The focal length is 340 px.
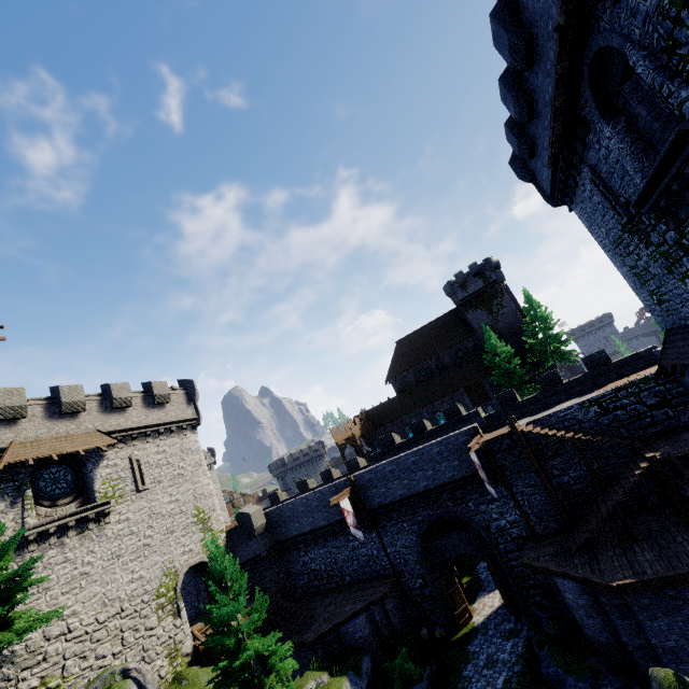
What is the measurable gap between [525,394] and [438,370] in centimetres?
1266

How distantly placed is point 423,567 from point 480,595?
5.47 metres

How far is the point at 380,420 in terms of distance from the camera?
170 ft

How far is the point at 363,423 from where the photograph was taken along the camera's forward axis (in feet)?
162

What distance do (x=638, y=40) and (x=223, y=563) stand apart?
24543 millimetres

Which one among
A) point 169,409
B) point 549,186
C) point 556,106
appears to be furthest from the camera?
point 169,409

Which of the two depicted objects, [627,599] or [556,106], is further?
[627,599]

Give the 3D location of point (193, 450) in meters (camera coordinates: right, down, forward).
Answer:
(-12.34, 8.65, 28.11)

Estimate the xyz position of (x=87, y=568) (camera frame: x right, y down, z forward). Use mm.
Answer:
(-14452, 12634, 19391)

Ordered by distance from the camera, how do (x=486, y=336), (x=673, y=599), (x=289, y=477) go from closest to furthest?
(x=673, y=599) < (x=486, y=336) < (x=289, y=477)

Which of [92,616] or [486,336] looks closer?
[92,616]

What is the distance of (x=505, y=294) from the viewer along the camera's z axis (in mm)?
47031

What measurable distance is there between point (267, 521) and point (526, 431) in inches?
856

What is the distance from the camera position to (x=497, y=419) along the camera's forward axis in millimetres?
24609

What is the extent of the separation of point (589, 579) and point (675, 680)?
4.78 m

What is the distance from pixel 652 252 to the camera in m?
12.6

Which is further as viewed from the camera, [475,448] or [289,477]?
[289,477]

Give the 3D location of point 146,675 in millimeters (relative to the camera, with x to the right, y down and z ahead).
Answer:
(-9211, 15435, 16062)

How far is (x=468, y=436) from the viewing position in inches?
857

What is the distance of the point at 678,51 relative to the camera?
6.96m

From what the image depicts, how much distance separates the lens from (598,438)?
17500 mm

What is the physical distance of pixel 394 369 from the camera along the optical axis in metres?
54.3

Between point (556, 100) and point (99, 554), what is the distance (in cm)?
2987
